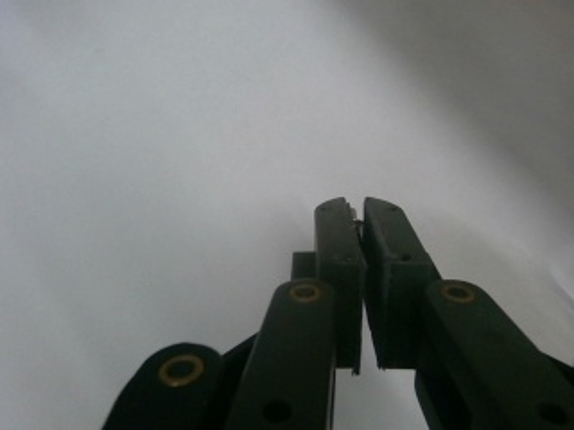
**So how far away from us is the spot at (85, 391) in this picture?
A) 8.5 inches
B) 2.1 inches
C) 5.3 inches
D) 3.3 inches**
C

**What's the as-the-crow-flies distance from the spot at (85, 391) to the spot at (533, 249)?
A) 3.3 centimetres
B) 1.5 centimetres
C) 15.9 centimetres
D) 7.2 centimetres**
C

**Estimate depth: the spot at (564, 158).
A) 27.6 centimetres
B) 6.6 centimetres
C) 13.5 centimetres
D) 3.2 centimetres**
C

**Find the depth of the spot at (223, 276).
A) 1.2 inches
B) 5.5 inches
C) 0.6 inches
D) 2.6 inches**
B

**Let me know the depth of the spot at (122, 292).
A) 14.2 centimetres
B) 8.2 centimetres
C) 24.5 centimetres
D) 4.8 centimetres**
A

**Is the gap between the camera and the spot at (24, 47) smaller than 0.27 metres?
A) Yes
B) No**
A

